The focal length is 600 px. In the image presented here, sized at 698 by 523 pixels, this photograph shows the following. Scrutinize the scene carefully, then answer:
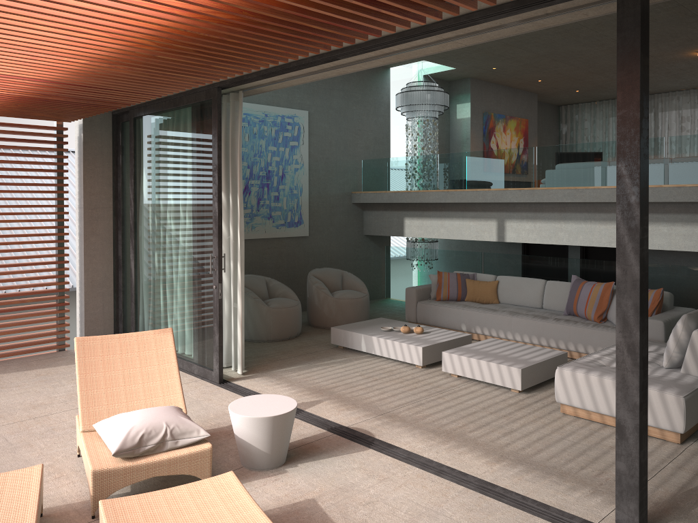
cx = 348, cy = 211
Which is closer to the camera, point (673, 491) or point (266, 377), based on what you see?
point (673, 491)

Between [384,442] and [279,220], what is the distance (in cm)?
544

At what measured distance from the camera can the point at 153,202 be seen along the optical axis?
272 inches

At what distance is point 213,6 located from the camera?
3.03 metres

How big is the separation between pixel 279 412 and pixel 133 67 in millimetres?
2645

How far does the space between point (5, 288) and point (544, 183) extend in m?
6.82

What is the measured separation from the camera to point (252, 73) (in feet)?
17.9

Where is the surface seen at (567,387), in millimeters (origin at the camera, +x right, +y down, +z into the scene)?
(1793, 1447, 4943)

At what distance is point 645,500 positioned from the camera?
3.24 m

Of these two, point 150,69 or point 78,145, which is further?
point 78,145

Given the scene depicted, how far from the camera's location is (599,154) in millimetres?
7625

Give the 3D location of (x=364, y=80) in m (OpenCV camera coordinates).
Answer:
(0.27, -2.35, 10.80)

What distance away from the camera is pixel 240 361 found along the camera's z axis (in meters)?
6.18

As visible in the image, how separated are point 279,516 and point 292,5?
2.83 meters

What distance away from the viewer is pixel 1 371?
644 centimetres

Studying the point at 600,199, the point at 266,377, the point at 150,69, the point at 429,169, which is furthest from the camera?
the point at 429,169

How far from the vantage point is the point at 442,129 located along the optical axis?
1238 centimetres

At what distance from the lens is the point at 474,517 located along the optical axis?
343 centimetres

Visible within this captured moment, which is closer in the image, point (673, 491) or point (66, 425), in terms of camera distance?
point (673, 491)

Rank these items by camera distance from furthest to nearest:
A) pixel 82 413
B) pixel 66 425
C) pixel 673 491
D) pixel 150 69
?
pixel 66 425 > pixel 150 69 > pixel 82 413 > pixel 673 491

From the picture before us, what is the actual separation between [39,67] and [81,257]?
3.71 metres

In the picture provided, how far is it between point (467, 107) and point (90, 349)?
9.49m

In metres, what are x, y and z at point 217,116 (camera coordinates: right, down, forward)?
(-1.28, -0.92, 5.86)
